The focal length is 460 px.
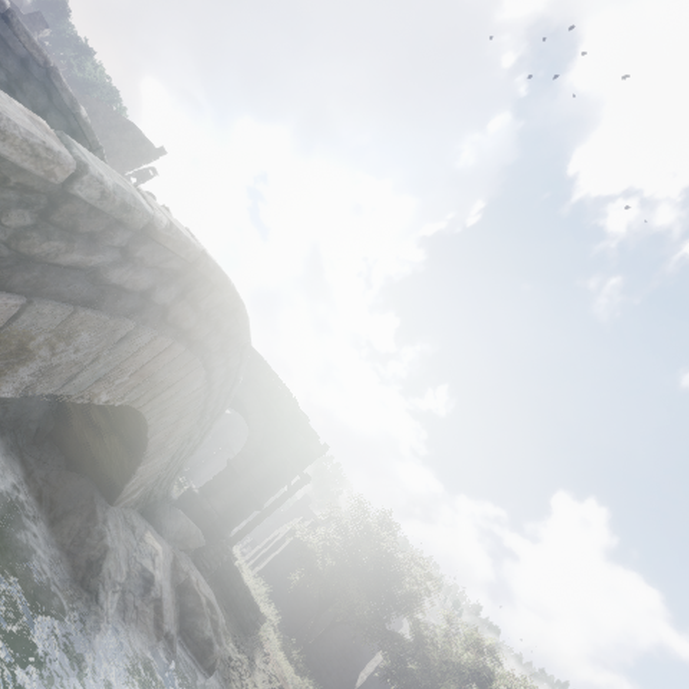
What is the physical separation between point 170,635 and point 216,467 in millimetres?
63925

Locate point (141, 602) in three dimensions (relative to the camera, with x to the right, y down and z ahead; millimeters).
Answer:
(-4123, 5183, 9528)

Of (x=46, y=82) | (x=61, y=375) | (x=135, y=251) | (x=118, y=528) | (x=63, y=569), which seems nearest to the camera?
(x=135, y=251)

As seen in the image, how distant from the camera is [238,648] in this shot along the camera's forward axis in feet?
51.8

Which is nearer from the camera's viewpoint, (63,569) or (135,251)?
(135,251)

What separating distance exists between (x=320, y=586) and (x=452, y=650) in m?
7.31

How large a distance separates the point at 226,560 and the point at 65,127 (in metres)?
14.3

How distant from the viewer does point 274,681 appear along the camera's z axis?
16.8 m

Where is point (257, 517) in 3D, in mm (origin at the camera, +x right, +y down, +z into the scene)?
(-3102, 6075, 16521)

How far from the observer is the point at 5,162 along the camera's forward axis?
196 cm

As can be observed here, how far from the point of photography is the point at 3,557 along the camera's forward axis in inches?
286

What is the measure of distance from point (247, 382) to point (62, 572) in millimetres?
12852

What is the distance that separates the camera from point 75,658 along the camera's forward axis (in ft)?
24.4

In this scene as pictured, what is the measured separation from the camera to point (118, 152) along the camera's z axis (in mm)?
68160

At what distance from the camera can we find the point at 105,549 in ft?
26.6

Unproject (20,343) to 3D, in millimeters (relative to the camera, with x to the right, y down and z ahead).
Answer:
(-2077, -11, 2950)

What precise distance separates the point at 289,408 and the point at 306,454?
211cm

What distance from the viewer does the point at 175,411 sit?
663 centimetres

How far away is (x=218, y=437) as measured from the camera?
59.7 meters

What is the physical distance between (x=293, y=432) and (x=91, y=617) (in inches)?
489

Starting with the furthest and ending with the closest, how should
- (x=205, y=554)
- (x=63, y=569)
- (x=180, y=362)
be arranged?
(x=205, y=554)
(x=63, y=569)
(x=180, y=362)

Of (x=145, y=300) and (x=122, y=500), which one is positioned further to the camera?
(x=122, y=500)

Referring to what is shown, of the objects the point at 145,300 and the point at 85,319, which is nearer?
the point at 85,319
